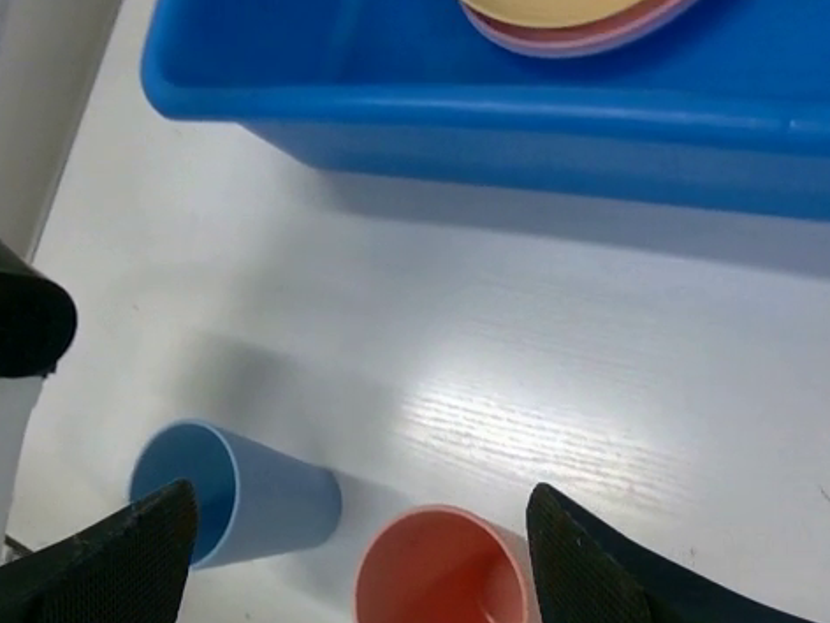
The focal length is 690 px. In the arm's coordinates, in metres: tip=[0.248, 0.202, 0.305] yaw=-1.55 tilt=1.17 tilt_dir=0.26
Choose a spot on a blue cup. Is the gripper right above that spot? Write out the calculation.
Blue cup: at (268, 502)
Going straight down, the gripper lands at: (626, 545)
Error right in the picture ≈ -0.178 m
Error up in the picture ≈ 0.025 m
Picture right, in the arm's axes = (cos(yaw), sin(yaw)) = (cos(-1.55), sin(-1.55)) = (0.021, -1.000)
Picture up, in the arm's axes = (-sin(yaw), cos(yaw)) = (1.000, 0.021)
Move = error right * picture right + error up * picture up = -0.178 * (0.021, -1.000) + 0.025 * (1.000, 0.021) = (0.021, 0.179) m
Target = tip + move = (0.248, 0.202) + (0.021, 0.179) = (0.269, 0.381) m
Distance to move = sqrt(0.021^2 + 0.179^2) = 0.180 m
Lined up (within 0.02 m)? 0.180 >= 0.02, so no
